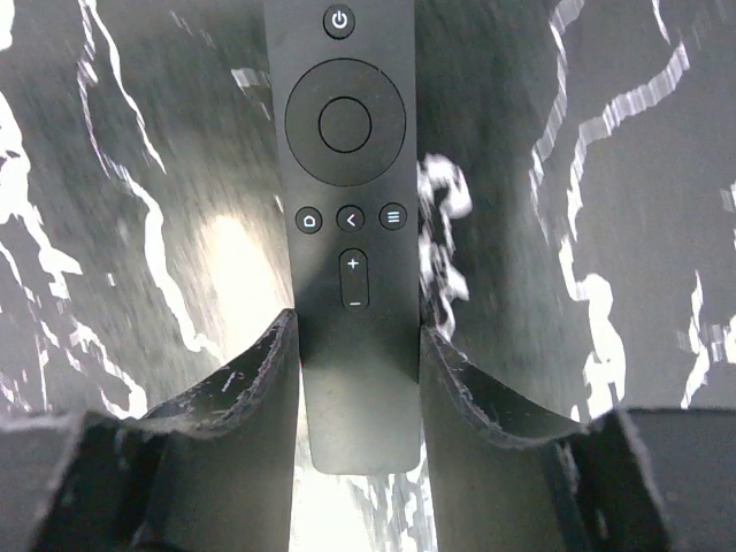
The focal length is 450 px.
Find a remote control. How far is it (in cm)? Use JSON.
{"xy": [340, 58], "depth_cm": 11.2}
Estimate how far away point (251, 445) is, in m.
0.064
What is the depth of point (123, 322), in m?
0.161
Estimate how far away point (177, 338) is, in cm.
16.2
